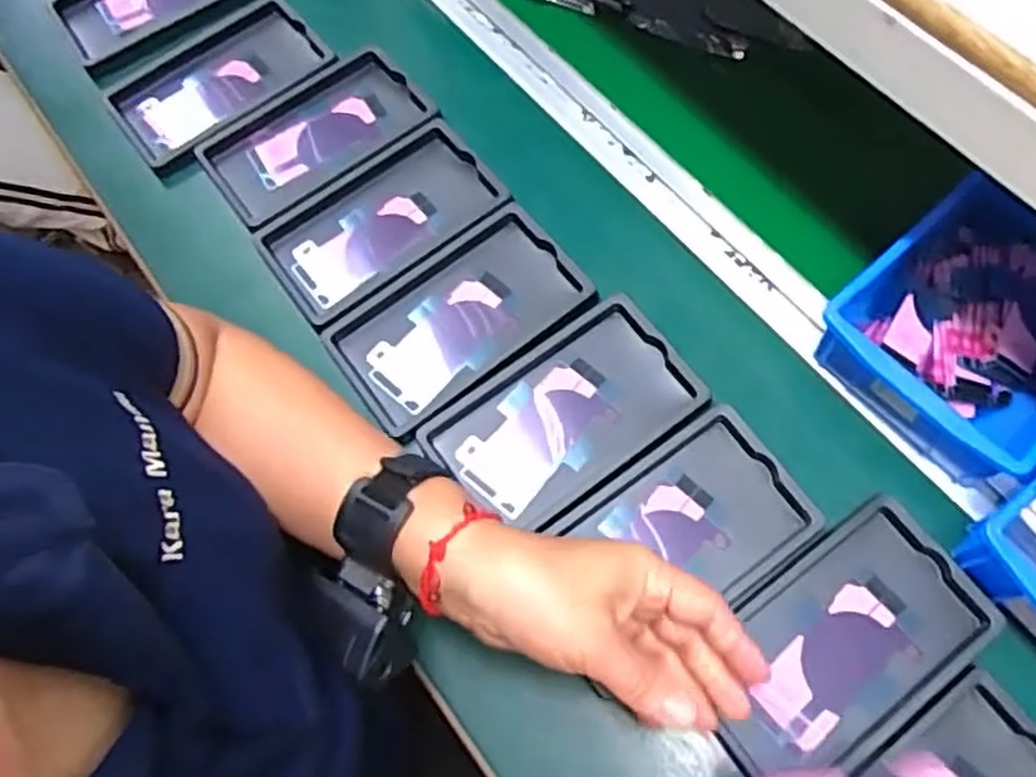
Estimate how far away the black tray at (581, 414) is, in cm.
49.1
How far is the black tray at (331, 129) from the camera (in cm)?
58.4
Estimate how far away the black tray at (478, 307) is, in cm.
51.9
